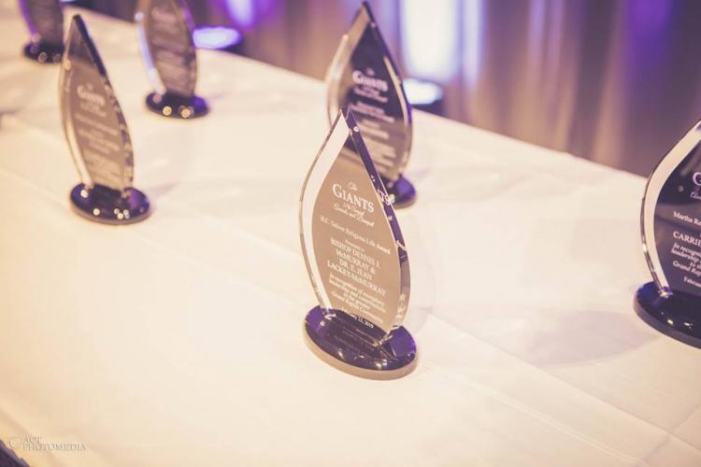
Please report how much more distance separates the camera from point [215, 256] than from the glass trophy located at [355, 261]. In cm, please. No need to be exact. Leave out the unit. 19
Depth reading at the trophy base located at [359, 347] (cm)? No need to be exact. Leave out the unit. 99
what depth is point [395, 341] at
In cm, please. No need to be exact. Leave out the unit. 100
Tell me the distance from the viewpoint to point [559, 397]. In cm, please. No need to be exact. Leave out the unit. 97
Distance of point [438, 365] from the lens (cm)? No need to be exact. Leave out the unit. 100
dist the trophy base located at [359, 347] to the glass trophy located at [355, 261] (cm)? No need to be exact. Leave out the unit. 8
